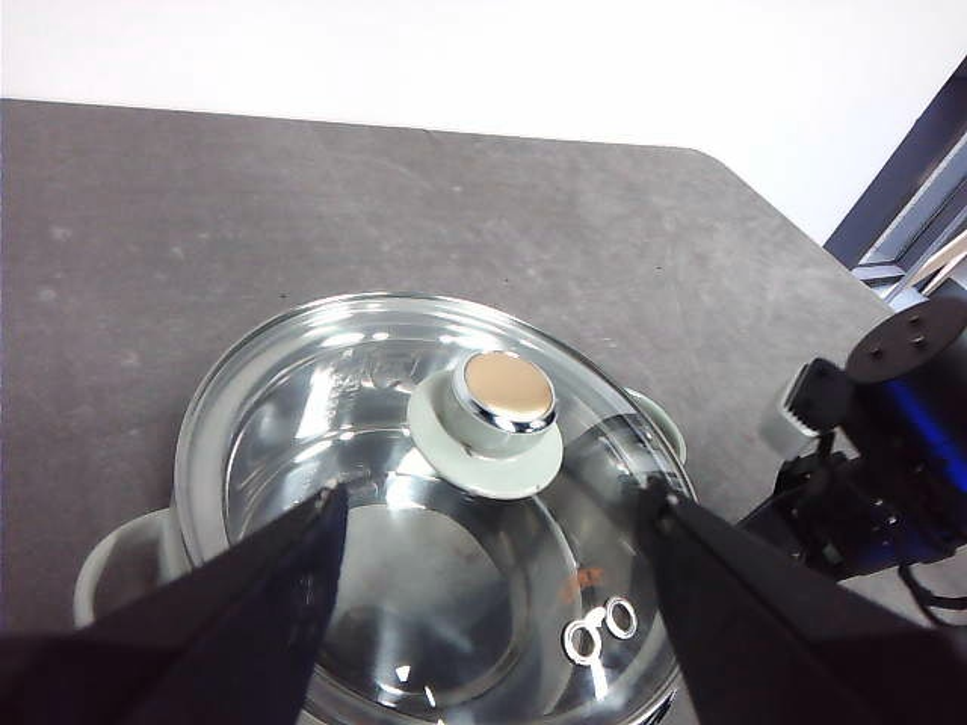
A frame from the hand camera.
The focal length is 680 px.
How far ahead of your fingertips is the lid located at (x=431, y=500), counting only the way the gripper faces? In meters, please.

The lid located at (x=431, y=500): 0.244 m.

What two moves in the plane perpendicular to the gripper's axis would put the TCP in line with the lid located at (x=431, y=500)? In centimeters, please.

The gripper should go 3.8 cm left and 15.1 cm down.

